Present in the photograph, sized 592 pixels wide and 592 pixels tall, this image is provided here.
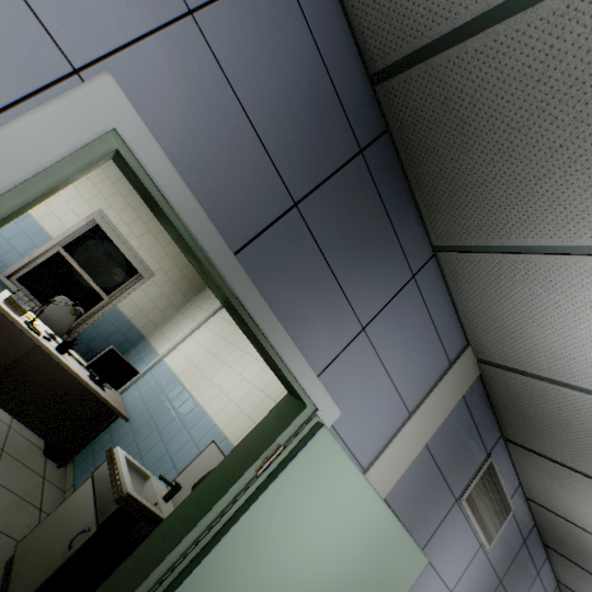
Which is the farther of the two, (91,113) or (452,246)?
(452,246)

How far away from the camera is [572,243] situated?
1637 millimetres

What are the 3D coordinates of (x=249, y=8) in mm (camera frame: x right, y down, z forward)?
(-193, -1151, 1448)

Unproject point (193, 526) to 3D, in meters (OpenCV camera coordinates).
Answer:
(-0.49, 1.10, 1.59)

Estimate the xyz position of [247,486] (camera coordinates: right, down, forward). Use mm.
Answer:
(-248, 955, 1706)

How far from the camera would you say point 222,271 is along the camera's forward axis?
1487 millimetres

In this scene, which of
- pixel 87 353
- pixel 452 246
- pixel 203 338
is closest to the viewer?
pixel 452 246

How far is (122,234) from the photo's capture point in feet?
18.7

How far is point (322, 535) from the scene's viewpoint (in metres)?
1.87

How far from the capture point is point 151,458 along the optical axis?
3.25 meters

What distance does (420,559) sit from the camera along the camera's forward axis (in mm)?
2297

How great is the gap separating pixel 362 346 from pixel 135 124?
155 cm

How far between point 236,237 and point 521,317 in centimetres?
171

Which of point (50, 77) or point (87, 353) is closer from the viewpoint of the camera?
point (50, 77)

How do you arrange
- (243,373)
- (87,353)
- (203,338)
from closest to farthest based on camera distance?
(243,373) → (203,338) → (87,353)

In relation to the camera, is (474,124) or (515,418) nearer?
(474,124)

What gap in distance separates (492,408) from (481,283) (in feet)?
4.55

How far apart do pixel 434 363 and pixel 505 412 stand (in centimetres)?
92

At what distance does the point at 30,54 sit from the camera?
1.08 m

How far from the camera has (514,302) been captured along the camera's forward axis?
207 centimetres

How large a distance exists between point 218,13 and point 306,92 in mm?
459

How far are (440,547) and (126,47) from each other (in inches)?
149

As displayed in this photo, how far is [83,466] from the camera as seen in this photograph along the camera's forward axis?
3732 mm
